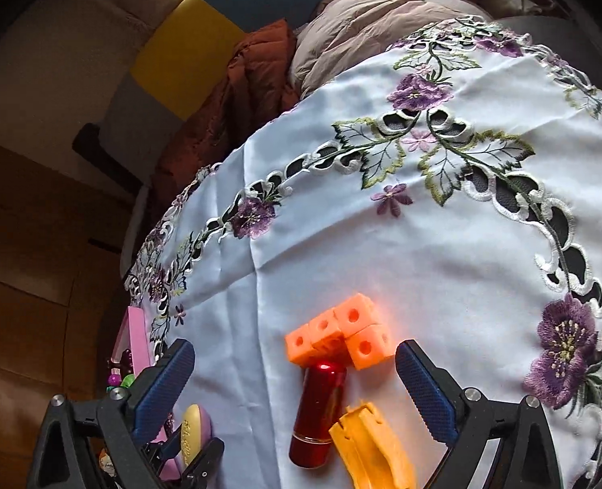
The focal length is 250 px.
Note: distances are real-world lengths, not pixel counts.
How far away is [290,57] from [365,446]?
631mm

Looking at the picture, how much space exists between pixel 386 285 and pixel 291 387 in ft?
0.321

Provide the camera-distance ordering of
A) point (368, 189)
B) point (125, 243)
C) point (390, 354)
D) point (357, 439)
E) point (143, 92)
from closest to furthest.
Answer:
point (357, 439), point (390, 354), point (368, 189), point (143, 92), point (125, 243)

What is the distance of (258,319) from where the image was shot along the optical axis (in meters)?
0.197

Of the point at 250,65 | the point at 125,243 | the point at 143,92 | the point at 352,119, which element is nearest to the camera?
the point at 352,119

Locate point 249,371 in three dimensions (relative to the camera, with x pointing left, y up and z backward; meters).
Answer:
(0.043, -0.104, -0.181)

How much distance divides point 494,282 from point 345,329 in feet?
0.302

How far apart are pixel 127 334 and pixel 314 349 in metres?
0.432

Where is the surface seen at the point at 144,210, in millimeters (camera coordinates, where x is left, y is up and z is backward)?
(660, 159, -892)

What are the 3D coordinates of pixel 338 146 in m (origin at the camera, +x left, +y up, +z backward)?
(-0.035, 0.093, -0.218)

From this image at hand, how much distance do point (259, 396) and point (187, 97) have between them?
884mm

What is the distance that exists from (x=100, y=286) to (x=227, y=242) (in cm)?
121.3

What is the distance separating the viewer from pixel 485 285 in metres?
0.109

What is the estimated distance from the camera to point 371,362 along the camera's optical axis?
0.117 m

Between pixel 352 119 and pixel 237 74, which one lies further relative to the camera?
pixel 237 74

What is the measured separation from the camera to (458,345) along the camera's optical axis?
10.7cm

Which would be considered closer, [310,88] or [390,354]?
[390,354]

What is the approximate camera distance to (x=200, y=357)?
223 mm

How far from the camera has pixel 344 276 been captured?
0.552 feet

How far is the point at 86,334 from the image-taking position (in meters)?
0.788

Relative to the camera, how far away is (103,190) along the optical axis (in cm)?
118.9

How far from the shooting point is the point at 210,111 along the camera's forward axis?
1.822 feet

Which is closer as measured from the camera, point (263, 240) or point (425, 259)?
point (425, 259)
